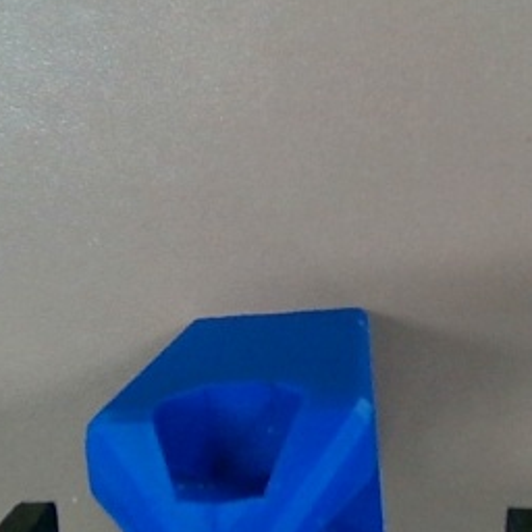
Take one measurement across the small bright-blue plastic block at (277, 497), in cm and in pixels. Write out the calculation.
Real size ≈ 4.2 cm
Endpoints: (104, 509), (379, 491)
Size in pixels = √((379 − 104)² + (509 − 491)²) = 276 px
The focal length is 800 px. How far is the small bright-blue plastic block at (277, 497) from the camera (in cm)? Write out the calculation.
Distance from the camera = focal length × real size ÷ size in pixels = 800 × 4.2 ÷ 276 = 12.2 cm
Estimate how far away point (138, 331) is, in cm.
20.0
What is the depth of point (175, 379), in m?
0.141
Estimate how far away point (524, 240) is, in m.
0.197
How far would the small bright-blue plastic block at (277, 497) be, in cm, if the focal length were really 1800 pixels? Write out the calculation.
Distance from the camera = focal length × real size ÷ size in pixels = 1800 × 4.2 ÷ 276 = 27.4 cm
